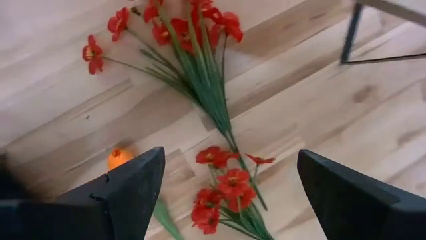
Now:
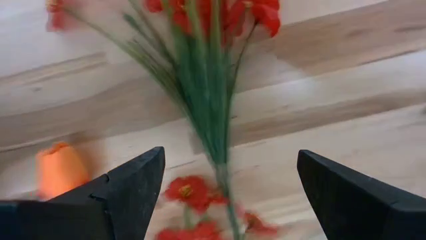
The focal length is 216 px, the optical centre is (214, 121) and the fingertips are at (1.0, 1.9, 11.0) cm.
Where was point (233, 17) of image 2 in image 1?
[212, 36]
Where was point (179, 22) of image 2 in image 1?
[184, 47]
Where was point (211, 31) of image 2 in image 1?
[204, 48]
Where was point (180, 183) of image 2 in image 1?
[204, 153]
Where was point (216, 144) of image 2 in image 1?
[221, 120]
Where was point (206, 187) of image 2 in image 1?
[221, 150]
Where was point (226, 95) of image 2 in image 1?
[221, 85]
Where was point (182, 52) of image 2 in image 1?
[188, 65]
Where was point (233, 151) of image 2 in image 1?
[233, 121]
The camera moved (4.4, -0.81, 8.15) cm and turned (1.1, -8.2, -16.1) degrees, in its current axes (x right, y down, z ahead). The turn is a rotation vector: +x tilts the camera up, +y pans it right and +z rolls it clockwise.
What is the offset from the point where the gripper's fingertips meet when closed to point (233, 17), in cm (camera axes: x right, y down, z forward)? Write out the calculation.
Match in image 1: (212, 36)
Lens distortion: small
Without the rotation = (212, 36) rotated by (-1.1, 8.2, 16.1) degrees = (266, 46)
Parallax in x = 266 - 233 = 33 px
Pixels from centre = 266 - 214 = 52 px
Depth = (focal length × move right - pixels from centre × move ahead) / parallax = (216 × 4.4 - 52 × 8.15) / 33 = (950.4 - 423.8) / 33 = 526.6 / 33 = 16.0 cm
Right of the camera = (x - centre x) × depth / focal length = (233 - 214) × 16.0 / 216 = 1.4 cm
Down from the camera = (y - centre y) × depth / focal length = (17 - 121) × 16.0 / 216 = -7.7 cm
Offset = (right, down, depth) - fingertips = (1.4, -7.7, 16.0) - (1.0, 1.9, 11.0) = (0.4, -9.6, 5.0) cm
Between the fingers? no
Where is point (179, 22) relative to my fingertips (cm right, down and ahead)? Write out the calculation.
Match in image 1: (184, 47)
Lens distortion: small
Without the rotation = (184, 47) rotated by (-1.1, 8.2, 16.1) degrees = (236, 51)
Parallax in x = 236 - 179 = 57 px
Pixels from centre = 236 - 214 = 22 px
Depth = (focal length × move right - pixels from centre × move ahead) / parallax = (216 × 4.4 - 22 × 8.15) / 57 = (950.4 - 179.3) / 57 = 771.1 / 57 = 13.5 cm
Right of the camera = (x - centre x) × depth / focal length = (179 - 214) × 13.5 / 216 = -2.2 cm
Down from the camera = (y - centre y) × depth / focal length = (22 - 121) × 13.5 / 216 = -6.2 cm
Offset = (right, down, depth) - fingertips = (-2.2, -6.2, 13.5) - (1.0, 1.9, 11.0) = (-3.2, -8.1, 2.5) cm
Between the fingers? no
